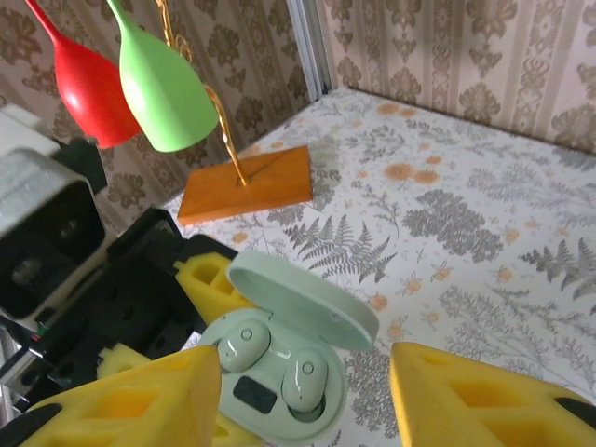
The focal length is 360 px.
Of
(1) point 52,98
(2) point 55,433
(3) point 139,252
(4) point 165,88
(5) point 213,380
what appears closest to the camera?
(2) point 55,433

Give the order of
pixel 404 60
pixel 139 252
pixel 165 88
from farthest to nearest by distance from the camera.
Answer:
1. pixel 404 60
2. pixel 165 88
3. pixel 139 252

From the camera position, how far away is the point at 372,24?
0.63m

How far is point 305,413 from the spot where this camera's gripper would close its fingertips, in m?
0.04

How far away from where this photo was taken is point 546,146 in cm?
50.2

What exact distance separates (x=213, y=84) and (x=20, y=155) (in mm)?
618

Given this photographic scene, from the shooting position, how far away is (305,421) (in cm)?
12.3

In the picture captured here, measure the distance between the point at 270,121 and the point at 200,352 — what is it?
29.65 inches

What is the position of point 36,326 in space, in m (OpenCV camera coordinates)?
(-0.102, 0.040, 0.139)

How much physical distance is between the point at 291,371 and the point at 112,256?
9.9 cm

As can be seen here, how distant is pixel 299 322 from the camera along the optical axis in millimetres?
143

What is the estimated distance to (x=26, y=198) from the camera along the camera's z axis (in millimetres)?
103

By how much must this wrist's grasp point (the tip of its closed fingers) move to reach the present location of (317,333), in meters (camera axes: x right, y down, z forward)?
(0.005, 0.008, 0.049)

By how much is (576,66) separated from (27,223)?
56.9cm

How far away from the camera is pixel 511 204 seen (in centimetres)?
44.8

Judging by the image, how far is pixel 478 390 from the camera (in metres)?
0.07

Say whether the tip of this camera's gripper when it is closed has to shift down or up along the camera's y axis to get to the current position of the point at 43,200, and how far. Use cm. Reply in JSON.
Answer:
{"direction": "up", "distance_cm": 4.2}

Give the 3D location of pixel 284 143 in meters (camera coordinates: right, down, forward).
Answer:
(-0.030, -0.145, 0.665)

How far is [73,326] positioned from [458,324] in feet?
1.11

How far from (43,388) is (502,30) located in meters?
0.60

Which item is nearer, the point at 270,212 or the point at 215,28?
the point at 270,212

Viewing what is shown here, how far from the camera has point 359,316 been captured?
115 millimetres

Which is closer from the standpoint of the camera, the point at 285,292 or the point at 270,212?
the point at 285,292

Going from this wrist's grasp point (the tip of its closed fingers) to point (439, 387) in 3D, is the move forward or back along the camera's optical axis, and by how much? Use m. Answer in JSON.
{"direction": "back", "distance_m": 0.026}

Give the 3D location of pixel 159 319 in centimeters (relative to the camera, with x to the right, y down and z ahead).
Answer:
(-7.0, 4.8, 18.0)

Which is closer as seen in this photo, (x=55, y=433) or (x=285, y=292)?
(x=55, y=433)

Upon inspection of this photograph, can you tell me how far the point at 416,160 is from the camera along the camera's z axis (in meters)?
0.55
